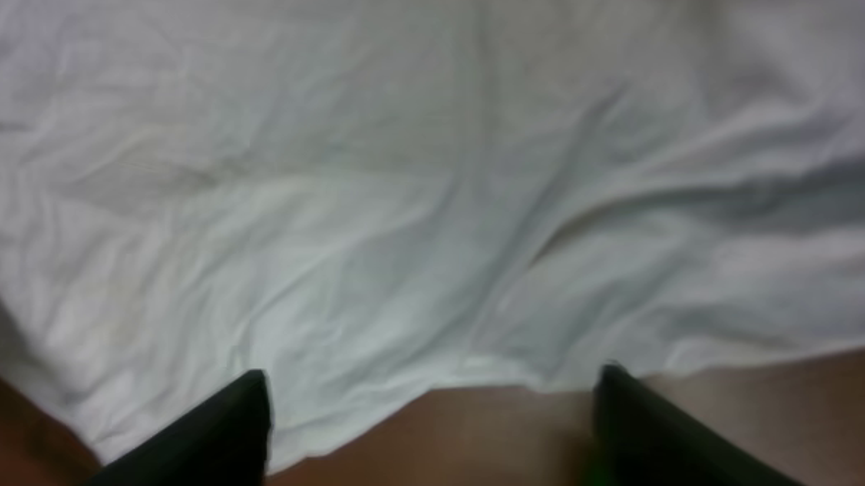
Is the white fabric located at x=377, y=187 rightward of where the gripper currently is? (yes/no) no
Along the approach direction, how far must the gripper still advance to reach the white fabric? about 0.172m
